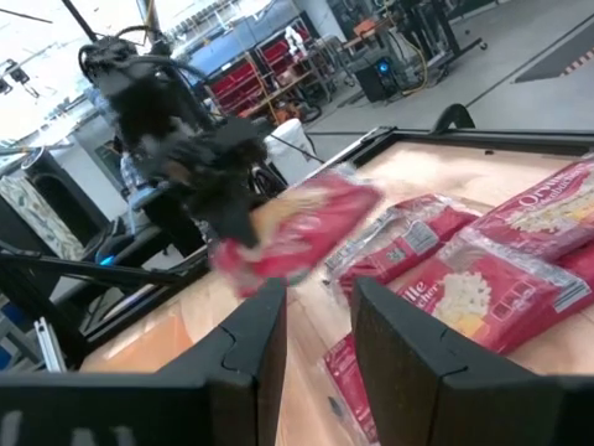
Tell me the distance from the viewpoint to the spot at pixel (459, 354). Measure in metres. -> 0.065 metres
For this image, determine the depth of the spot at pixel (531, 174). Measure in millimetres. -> 514 millimetres
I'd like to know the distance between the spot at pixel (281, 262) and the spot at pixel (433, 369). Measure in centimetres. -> 28.8 centimetres
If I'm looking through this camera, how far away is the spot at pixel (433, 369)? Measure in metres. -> 0.060 metres
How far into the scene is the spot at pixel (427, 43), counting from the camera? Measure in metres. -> 4.915 metres
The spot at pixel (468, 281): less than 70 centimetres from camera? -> yep
